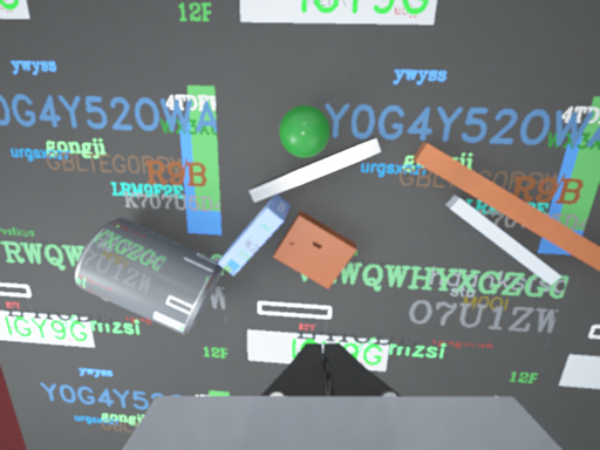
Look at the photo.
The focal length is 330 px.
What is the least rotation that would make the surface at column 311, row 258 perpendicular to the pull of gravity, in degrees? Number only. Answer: 0
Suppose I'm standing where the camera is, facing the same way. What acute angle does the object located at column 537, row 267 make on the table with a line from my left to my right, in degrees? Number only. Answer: 35
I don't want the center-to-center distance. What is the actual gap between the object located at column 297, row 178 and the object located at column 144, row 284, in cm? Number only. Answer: 7.0
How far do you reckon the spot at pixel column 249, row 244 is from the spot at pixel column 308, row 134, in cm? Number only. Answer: 10.4
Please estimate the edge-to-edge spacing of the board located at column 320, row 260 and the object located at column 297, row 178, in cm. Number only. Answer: 2.7
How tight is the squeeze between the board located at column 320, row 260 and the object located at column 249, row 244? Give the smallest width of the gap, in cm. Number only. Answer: 1.1
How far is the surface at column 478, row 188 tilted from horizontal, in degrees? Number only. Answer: 1
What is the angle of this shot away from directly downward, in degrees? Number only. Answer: 19
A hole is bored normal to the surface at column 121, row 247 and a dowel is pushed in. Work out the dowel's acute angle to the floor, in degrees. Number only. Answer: 39
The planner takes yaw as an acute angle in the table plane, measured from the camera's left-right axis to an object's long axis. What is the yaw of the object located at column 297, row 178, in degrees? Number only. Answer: 23
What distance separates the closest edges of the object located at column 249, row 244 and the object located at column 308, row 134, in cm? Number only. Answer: 4.4
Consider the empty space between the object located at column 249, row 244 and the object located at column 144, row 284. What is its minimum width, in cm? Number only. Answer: 1.3
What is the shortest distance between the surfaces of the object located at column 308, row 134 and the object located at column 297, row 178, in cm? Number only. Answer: 0.7
